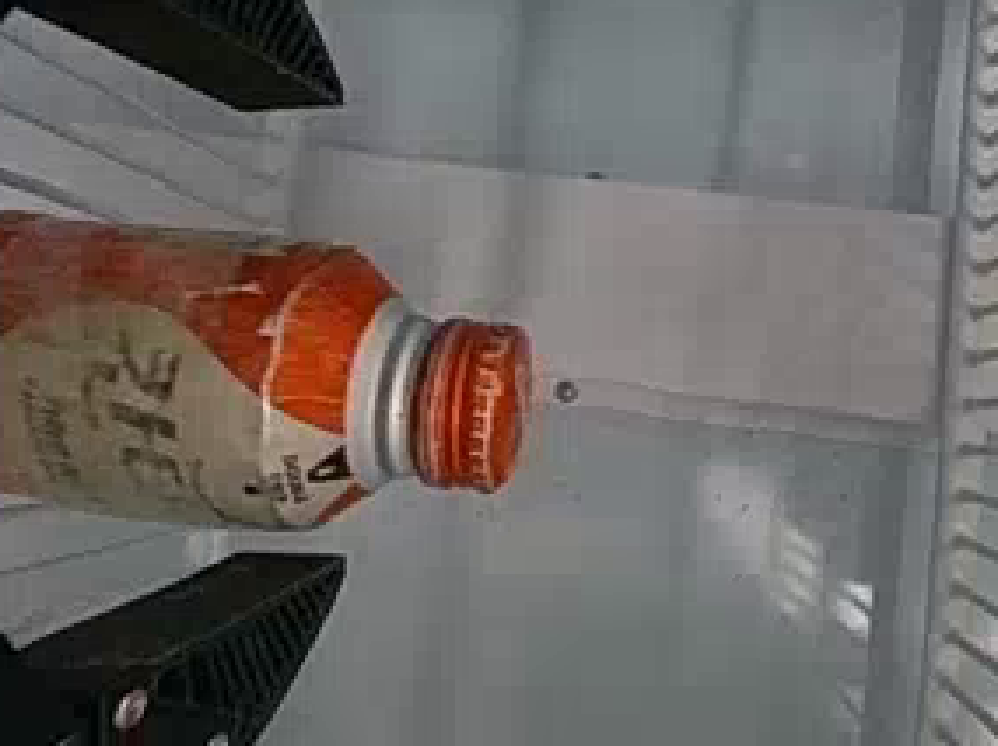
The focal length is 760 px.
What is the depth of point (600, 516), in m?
0.316
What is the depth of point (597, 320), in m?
0.304
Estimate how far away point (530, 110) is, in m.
0.336
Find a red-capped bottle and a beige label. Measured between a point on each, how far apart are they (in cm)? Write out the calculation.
Red-capped bottle: at (222, 380), depth ≈ 14.6 cm
Beige label: at (134, 436), depth ≈ 14.9 cm
Offset across the image ≈ 2.2 cm
Depth offset = 14.9 - 14.6 = 0.3 cm
Straight-line distance = sqrt(offset across the image^2 + depth offset^2) = sqrt(2.2^2 + 0.3^2) = 2.2 cm
